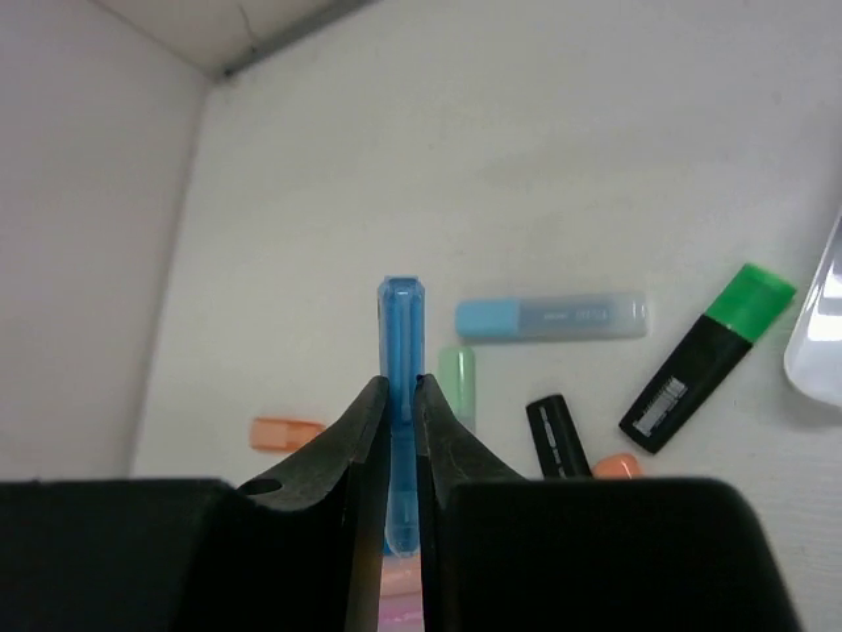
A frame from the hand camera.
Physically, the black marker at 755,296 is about 10.5 cm in length.
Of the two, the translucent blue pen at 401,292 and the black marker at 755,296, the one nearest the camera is the translucent blue pen.
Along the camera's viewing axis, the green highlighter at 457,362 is 33.3 cm out.
